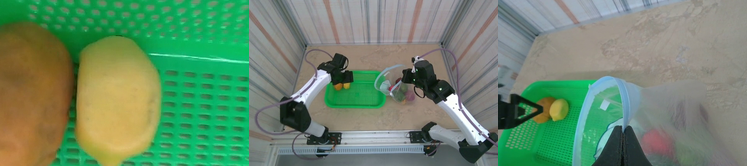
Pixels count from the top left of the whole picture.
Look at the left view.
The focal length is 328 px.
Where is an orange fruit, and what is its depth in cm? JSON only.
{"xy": [1, 107], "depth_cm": 13.9}
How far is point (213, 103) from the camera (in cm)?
21.4
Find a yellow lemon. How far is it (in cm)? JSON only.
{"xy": [118, 101], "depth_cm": 16.0}
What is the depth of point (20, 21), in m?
0.155
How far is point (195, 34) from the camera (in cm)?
17.9
